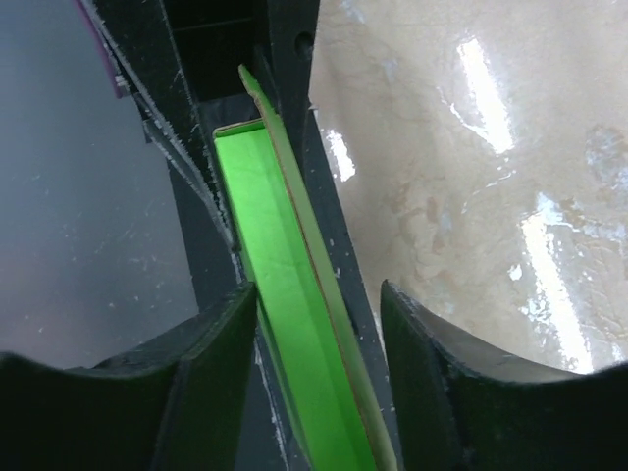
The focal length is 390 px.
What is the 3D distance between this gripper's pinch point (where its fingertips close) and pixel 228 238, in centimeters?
4.6

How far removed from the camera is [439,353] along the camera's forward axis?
0.078 metres

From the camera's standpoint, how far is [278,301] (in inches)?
4.87

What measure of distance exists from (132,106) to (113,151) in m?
0.050

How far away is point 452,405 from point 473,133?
0.258 metres

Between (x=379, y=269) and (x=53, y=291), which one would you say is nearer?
(x=379, y=269)

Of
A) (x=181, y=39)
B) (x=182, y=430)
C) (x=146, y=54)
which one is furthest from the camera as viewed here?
(x=181, y=39)

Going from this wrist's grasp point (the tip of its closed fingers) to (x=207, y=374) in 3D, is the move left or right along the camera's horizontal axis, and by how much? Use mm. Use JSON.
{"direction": "left", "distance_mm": 23}

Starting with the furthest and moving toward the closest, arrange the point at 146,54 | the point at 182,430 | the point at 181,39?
the point at 181,39
the point at 146,54
the point at 182,430

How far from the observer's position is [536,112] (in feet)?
0.881

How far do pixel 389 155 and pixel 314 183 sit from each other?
0.065 meters

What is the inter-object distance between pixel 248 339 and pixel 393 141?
22.3cm

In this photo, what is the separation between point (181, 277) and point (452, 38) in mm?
303

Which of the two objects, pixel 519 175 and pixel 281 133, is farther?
pixel 519 175

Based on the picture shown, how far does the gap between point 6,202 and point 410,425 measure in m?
0.528

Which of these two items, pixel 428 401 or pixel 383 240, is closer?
pixel 428 401

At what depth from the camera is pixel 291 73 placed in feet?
0.470

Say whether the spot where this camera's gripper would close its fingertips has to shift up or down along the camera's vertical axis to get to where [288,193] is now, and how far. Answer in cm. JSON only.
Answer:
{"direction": "up", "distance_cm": 3.4}

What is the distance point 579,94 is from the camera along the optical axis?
0.260 metres

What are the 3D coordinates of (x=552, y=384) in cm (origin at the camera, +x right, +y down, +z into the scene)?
(2.6, 1.6, 4.3)

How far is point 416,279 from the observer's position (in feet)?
0.959

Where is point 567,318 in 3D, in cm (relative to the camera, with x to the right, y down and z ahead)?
(16.5, 5.2, 25.7)

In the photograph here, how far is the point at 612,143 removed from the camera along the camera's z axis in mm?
252

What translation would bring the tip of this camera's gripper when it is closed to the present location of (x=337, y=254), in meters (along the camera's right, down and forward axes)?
(0.014, -0.007, 0.165)

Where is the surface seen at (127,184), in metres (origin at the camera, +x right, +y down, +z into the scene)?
(-0.194, -0.056, 0.382)

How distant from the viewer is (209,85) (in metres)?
0.173

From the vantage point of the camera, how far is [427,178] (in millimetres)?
293
